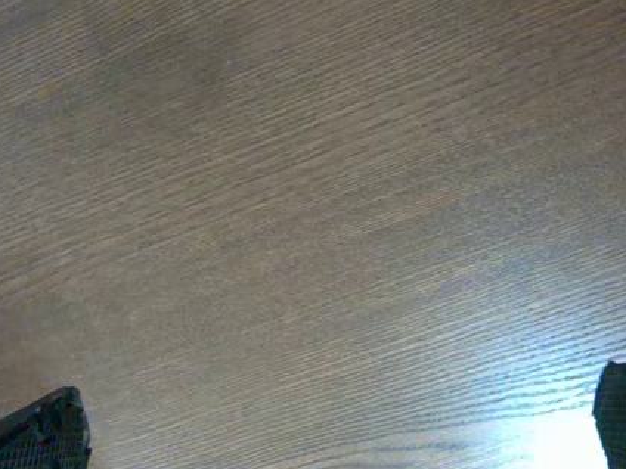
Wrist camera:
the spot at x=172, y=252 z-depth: 272 mm
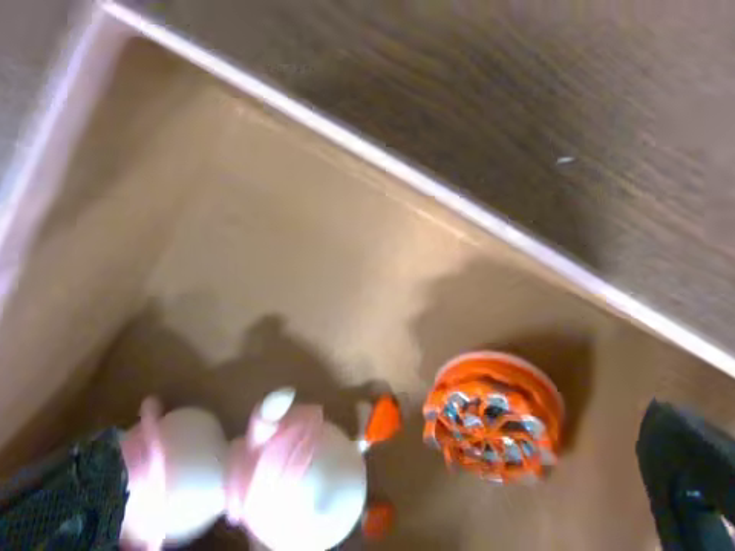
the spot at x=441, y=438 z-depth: 196 mm
